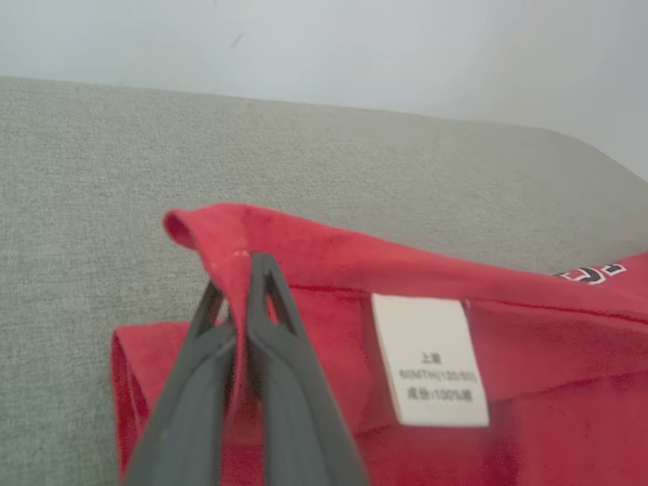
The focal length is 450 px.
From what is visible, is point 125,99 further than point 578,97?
No

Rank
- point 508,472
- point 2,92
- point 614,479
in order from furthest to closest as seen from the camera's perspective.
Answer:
point 2,92, point 614,479, point 508,472

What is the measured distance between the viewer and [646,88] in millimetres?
920

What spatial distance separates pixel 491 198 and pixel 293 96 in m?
0.303

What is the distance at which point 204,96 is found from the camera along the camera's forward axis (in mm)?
344

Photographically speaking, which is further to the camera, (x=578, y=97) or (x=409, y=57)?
(x=578, y=97)

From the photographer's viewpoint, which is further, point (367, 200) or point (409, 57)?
point (409, 57)

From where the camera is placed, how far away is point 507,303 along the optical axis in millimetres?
168

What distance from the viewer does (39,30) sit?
0.386m

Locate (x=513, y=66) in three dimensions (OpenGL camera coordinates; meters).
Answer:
(0.278, 0.264, -0.728)

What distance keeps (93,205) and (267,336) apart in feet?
0.492

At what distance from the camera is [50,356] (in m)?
0.132

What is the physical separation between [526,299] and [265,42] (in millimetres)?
444

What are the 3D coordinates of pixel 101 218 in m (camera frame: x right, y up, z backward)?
(-0.099, 0.011, -0.185)

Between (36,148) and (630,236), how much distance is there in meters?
0.454

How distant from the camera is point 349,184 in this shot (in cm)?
29.9

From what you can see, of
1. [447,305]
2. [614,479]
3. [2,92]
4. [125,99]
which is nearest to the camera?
[447,305]

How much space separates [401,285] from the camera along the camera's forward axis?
13.7 centimetres

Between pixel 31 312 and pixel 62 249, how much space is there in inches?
1.33

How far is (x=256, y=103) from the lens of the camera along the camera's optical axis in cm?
36.3

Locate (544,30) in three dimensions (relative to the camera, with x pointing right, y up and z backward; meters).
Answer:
(0.314, 0.308, -0.707)

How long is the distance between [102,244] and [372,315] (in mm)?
118

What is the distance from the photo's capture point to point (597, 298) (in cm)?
19.7
